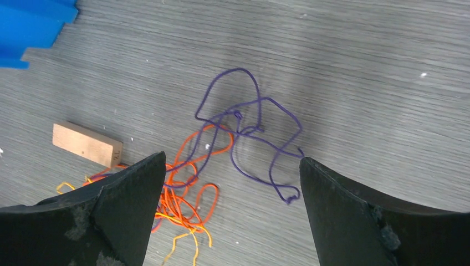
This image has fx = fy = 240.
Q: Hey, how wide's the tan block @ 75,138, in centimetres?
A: The real-world width of the tan block @ 75,138 is close to 2.8 centimetres.
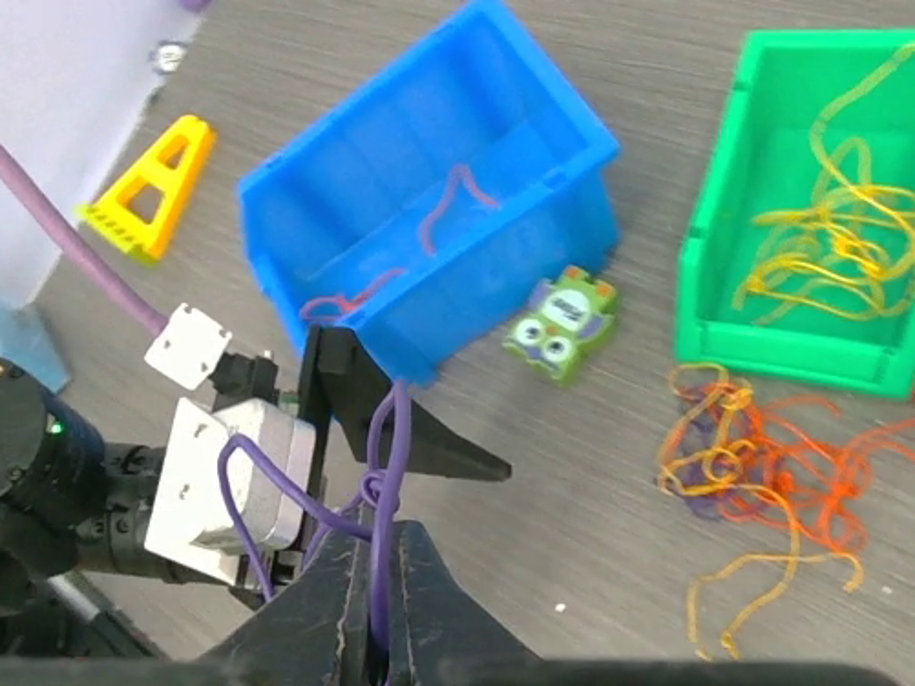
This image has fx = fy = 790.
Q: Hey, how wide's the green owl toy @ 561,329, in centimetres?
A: The real-world width of the green owl toy @ 561,329 is close to 5.5 centimetres.
